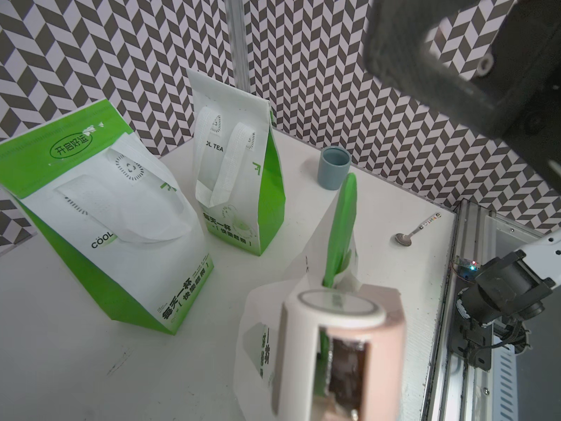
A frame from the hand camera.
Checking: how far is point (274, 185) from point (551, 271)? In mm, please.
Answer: 420 millimetres or so.
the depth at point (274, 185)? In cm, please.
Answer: About 41.2 centimetres from the camera.
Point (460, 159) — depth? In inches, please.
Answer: About 21.2 inches.
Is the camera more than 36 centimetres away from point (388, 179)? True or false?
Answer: True.
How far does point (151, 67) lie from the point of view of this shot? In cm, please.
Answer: The depth is 55.7 centimetres.
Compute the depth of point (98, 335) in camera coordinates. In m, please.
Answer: Point (98, 335) sits about 0.379 metres away.
